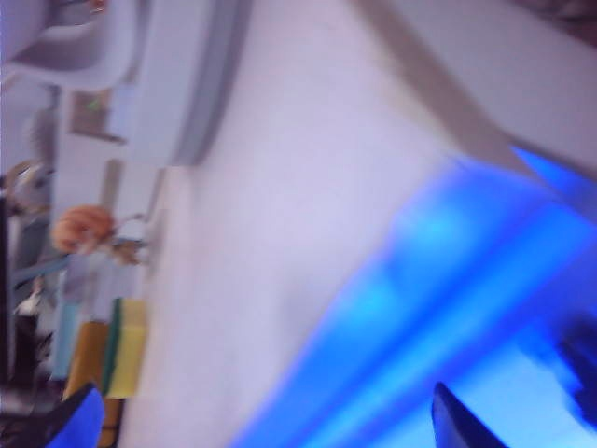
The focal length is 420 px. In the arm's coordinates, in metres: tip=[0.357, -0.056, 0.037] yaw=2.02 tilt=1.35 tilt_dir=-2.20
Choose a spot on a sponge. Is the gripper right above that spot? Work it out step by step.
Sponge: at (127, 358)
Spot straight below the gripper: (326, 392)
Error right in the picture ≈ -0.360 m
Error up in the picture ≈ 0.061 m
Picture right, in the arm's axes = (cos(yaw), sin(yaw)) = (cos(2.02), sin(2.02)) = (-0.434, 0.901)
Picture up, in the arm's axes = (-sin(yaw), cos(yaw)) = (-0.901, -0.434)
Move = error right × picture right + error up × picture up = -0.360 × (-0.434, 0.901) + 0.061 × (-0.901, -0.434) = (0.101, -0.351) m
New position = tip + move = (0.357, -0.056) + (0.101, -0.351) = (0.458, -0.407) m
Length of the move = √(0.101² + (-0.351)²) = 0.365 m
Lined up (within 0.02 m)? 0.365 ≥ 0.02, so no
